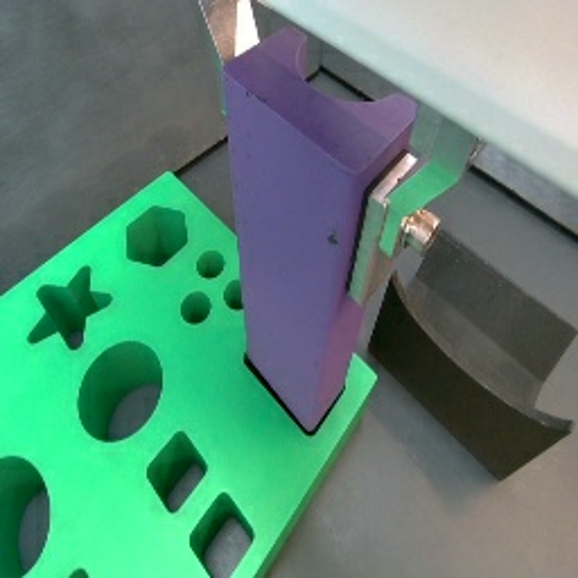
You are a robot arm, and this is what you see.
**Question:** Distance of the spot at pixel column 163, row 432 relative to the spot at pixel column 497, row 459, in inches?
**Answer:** 9.0 in

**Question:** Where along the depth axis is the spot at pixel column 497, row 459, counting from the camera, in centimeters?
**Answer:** 24.7 cm

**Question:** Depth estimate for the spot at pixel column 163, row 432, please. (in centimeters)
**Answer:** 21.5 cm

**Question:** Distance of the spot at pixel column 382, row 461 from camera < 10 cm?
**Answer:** no

